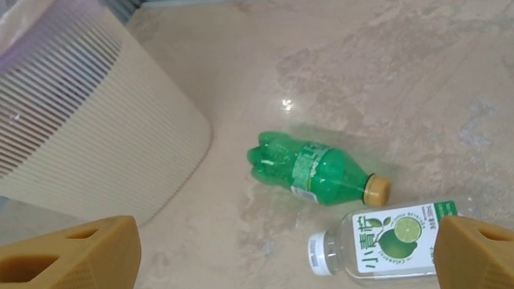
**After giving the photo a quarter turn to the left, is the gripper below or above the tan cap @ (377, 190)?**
below

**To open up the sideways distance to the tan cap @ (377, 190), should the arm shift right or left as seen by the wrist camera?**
left

